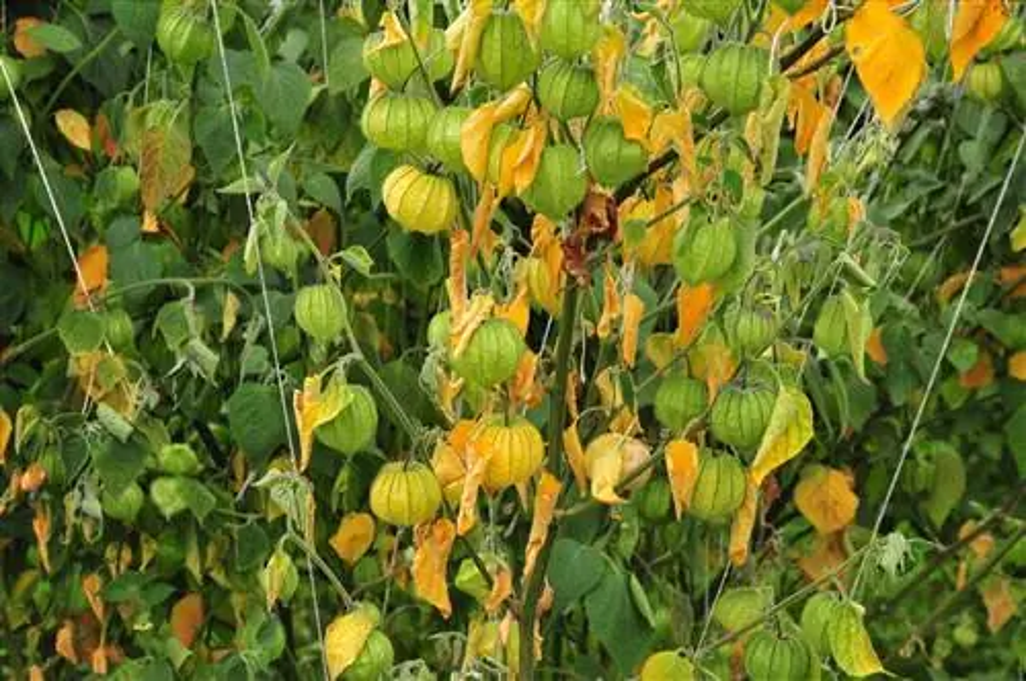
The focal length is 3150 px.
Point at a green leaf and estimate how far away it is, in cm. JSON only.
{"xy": [618, 622], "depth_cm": 205.4}
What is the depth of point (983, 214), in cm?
262.2
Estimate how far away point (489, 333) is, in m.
1.801
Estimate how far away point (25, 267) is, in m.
2.534
